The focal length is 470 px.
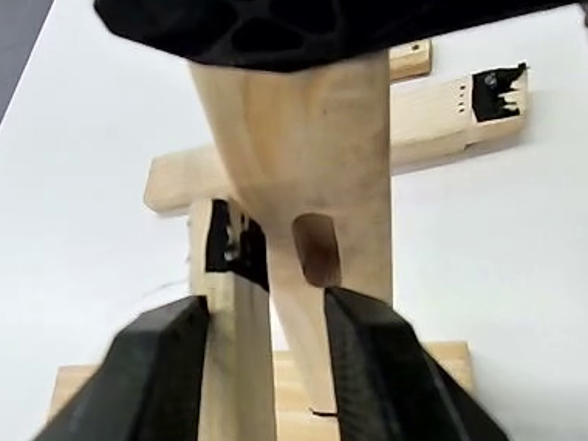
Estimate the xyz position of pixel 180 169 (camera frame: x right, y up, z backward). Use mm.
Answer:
(-77, 35, -315)

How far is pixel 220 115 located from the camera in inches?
3.56

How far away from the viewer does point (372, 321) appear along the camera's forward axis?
0.08m

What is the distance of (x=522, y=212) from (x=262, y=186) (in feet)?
0.55

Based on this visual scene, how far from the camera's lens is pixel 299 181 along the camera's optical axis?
10.1 centimetres

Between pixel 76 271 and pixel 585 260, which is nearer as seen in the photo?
pixel 585 260

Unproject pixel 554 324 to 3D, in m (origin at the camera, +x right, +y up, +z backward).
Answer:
(0.105, -0.043, -0.203)

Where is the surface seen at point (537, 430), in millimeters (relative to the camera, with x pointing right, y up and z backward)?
(93, -82, -186)

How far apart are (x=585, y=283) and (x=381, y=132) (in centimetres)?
15.8

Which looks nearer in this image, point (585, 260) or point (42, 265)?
point (585, 260)

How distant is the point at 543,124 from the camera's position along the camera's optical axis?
247mm

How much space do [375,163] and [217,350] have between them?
0.161 ft

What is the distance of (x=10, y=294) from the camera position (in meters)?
0.33

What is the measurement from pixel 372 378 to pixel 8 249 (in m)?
0.38

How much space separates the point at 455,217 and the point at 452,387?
7.22 inches

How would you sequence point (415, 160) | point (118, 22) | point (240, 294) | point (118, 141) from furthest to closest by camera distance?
point (118, 141) → point (415, 160) → point (240, 294) → point (118, 22)

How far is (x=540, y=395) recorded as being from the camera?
19.2cm

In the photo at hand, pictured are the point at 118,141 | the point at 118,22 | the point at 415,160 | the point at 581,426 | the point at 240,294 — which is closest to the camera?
the point at 118,22

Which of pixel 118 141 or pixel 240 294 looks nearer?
pixel 240 294

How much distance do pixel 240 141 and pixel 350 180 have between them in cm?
2.4

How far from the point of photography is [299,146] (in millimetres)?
94

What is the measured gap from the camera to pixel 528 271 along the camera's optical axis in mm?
216

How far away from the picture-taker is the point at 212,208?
10.3 cm
